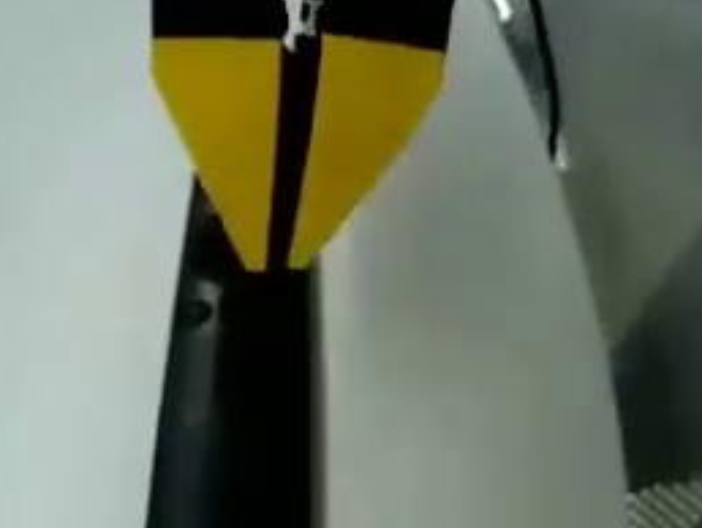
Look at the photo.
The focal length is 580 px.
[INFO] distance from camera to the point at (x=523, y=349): 177 millimeters.
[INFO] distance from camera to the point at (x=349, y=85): 101 millimeters.
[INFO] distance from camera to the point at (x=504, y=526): 140 millimeters.
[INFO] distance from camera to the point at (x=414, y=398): 161 millimeters.
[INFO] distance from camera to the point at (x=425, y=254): 197 millimeters.
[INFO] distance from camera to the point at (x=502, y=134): 247 millimeters.
